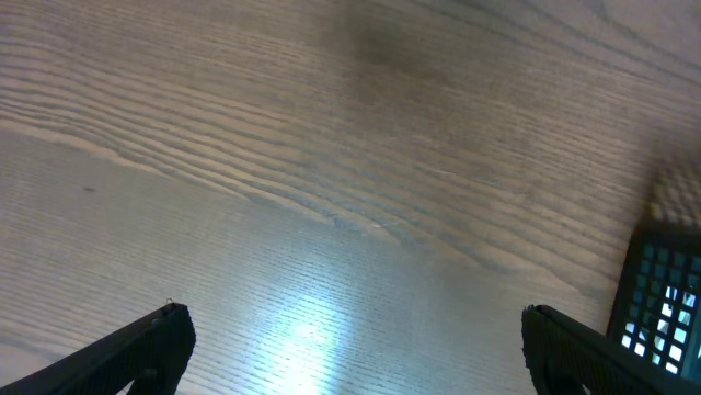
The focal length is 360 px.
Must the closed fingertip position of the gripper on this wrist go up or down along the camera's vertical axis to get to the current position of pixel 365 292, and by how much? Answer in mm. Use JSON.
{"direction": "down", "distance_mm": 49}

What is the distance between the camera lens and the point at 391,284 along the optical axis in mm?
311

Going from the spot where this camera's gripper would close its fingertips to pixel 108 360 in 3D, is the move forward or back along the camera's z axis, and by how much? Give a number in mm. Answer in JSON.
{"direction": "back", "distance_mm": 28}

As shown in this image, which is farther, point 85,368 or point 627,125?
point 627,125

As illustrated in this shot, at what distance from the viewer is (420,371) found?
1.027ft

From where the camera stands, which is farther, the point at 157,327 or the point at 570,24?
the point at 570,24

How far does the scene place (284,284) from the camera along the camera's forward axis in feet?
1.033

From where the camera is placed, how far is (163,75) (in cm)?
31.3

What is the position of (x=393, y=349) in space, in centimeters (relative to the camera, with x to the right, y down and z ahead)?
(3.6, 13.4, 31.3)

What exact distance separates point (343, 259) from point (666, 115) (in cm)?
30.1

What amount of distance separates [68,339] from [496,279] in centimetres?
39.2

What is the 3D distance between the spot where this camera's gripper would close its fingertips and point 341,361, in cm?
24.7

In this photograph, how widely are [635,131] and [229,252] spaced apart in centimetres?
36.6

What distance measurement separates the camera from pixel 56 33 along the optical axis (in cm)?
31.5

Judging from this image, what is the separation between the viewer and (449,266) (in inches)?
12.17

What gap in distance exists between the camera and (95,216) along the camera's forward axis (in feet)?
1.047

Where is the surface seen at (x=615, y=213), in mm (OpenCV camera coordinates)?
(225, 13, 302)

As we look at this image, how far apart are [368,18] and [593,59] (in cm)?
19.4

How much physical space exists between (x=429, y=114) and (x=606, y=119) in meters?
0.150

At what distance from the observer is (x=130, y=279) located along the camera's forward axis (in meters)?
0.320

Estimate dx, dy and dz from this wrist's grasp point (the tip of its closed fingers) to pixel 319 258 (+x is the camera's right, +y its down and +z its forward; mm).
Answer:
(-29, 19, 218)

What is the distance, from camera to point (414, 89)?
12.01 inches

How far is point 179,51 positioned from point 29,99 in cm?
14.5

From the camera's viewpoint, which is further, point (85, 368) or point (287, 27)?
point (287, 27)

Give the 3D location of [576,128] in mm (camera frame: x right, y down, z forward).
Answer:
(191, -59, 301)
